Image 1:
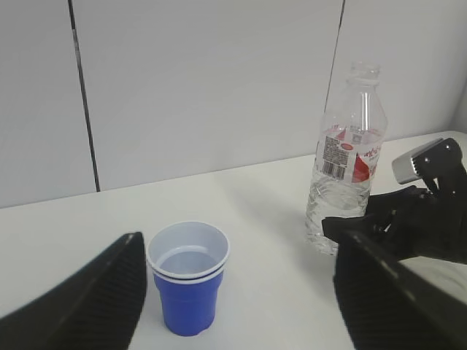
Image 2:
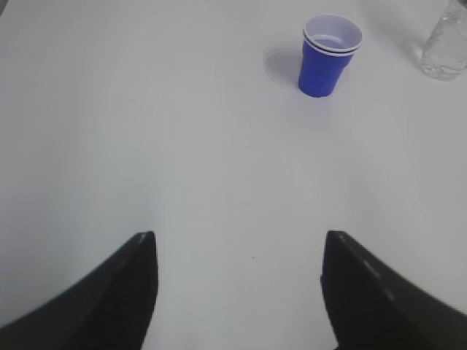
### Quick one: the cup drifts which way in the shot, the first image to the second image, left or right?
right

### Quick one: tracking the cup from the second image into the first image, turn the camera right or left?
left

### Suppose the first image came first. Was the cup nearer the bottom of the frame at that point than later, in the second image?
yes

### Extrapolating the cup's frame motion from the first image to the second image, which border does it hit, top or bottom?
top

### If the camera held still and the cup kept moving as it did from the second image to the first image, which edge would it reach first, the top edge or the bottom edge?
the bottom edge

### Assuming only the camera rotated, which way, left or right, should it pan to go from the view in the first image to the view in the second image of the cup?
left

